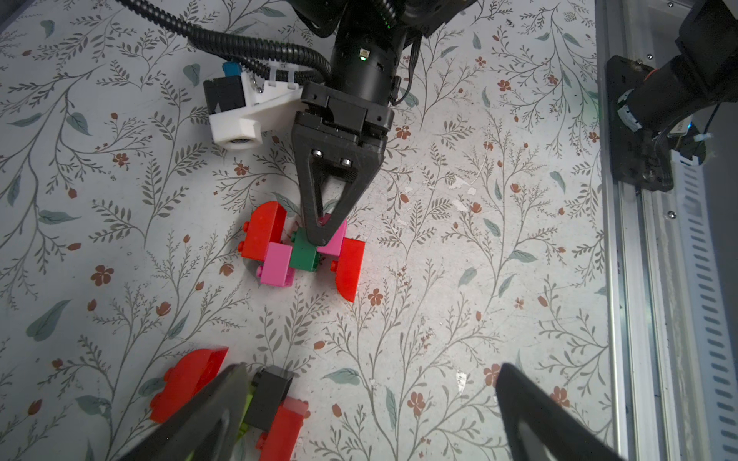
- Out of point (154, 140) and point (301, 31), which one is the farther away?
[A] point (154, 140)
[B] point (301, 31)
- B
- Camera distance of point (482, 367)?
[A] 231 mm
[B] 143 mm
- A
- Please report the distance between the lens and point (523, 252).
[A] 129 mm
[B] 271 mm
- B
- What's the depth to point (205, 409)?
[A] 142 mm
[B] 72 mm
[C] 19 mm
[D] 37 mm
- B
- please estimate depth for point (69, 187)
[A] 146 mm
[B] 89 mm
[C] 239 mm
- C
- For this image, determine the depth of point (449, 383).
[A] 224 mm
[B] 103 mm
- A
